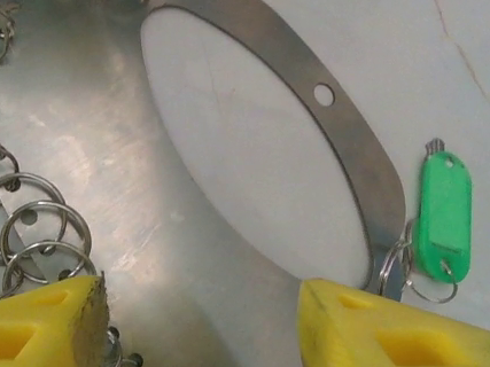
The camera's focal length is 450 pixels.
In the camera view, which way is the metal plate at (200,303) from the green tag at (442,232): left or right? Left.
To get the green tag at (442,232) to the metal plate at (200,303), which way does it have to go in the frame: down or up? Down.
